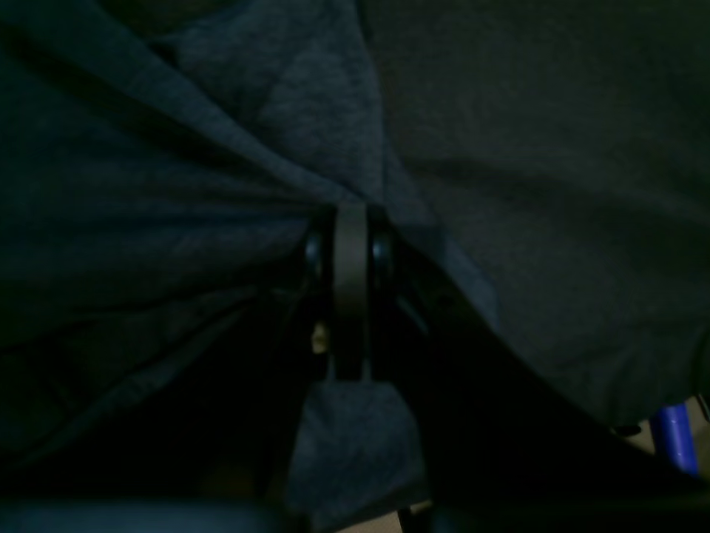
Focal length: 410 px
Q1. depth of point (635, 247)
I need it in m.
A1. 0.173 m

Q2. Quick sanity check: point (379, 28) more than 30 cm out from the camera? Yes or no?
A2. No

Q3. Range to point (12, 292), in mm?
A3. 146 mm

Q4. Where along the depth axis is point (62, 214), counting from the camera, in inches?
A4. 5.6 in

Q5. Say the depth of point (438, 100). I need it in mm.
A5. 147 mm

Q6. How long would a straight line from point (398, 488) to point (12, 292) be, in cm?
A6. 17.6 cm

